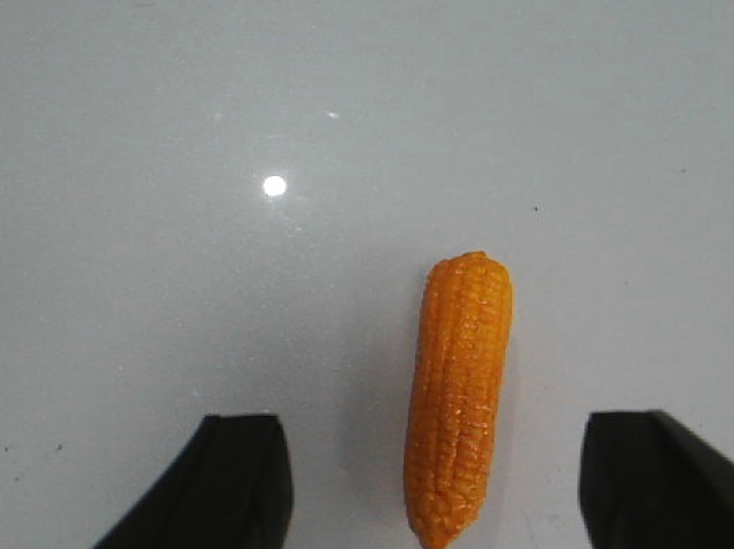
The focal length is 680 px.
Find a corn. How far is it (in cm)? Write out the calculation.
Pixel: (468, 298)
Endpoints: (412, 397), (496, 407)
Apparent span = sqrt((496 - 412)^2 + (407 - 397)^2) = 85 px
Actual span: about 3.8 cm
Distance from the camera = focal length * actual span / apparent span = 680 * 3.8 / 85 = 30.4 cm
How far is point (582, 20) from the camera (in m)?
0.448
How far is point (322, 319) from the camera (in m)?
0.353
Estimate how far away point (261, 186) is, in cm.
38.1
